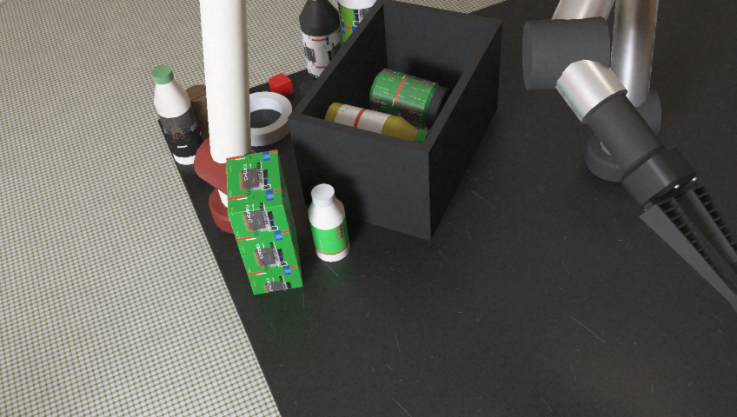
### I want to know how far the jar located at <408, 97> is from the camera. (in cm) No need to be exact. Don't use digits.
one hundred nine centimetres

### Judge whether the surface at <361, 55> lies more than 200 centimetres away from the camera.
nope

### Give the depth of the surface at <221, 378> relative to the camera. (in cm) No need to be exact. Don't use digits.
one hundred seventy centimetres

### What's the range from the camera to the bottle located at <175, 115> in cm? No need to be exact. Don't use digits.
one hundred thirteen centimetres

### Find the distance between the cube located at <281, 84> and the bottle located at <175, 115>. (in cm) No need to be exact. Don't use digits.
twenty-two centimetres

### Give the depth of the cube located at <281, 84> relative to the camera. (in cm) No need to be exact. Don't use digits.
one hundred twenty-eight centimetres

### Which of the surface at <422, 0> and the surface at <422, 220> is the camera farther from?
the surface at <422, 0>

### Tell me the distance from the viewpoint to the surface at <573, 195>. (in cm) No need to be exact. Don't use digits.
one hundred nine centimetres

